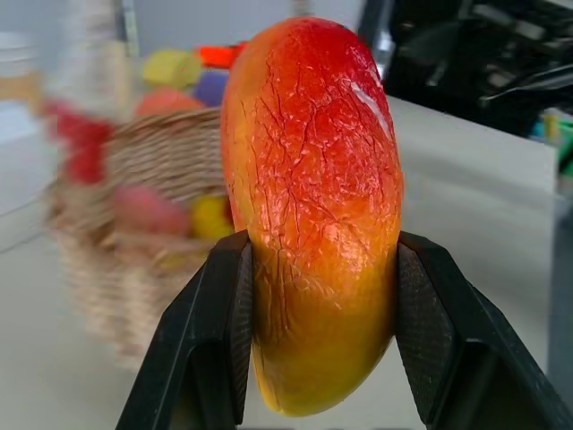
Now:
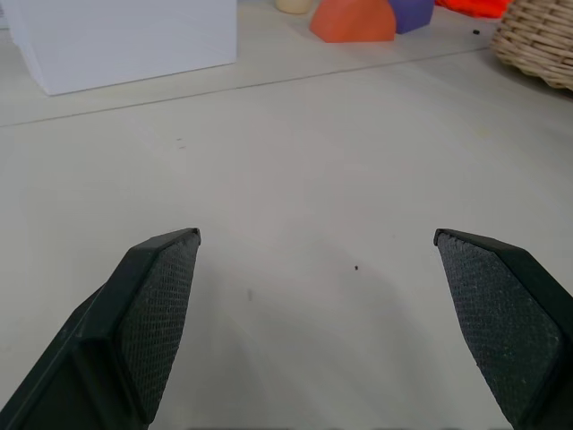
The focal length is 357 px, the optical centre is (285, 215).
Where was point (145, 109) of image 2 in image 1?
out of view
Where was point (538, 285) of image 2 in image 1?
on the gripper
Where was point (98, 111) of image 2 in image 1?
out of view
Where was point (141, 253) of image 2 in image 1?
on the gripper
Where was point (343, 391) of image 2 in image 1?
out of view
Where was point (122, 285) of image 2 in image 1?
on the gripper
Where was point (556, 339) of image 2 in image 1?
on the gripper
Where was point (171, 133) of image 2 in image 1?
out of view
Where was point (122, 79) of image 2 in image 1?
out of view
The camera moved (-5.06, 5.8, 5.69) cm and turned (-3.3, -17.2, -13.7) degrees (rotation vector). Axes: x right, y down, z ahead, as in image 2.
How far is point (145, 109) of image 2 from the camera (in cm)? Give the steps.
In image 1: out of view, so can't triangulate
Depth by eye ~ 25.0 cm
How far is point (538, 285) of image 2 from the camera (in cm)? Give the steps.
In image 1: it moves with the camera, so can't triangulate
Depth by eye ~ 6.6 cm
